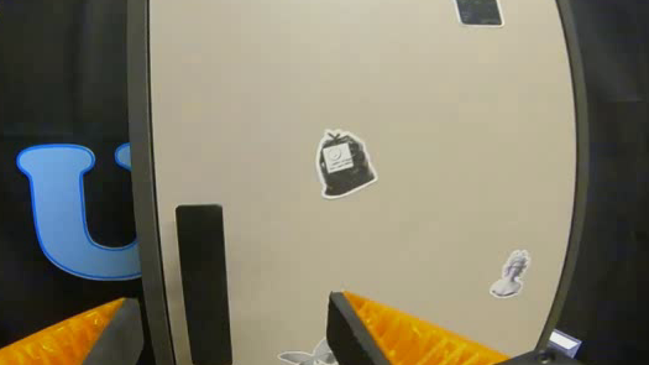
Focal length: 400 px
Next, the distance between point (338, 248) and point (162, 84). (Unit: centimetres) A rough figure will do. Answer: 17 centimetres
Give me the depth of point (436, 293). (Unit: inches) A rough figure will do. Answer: 12 inches
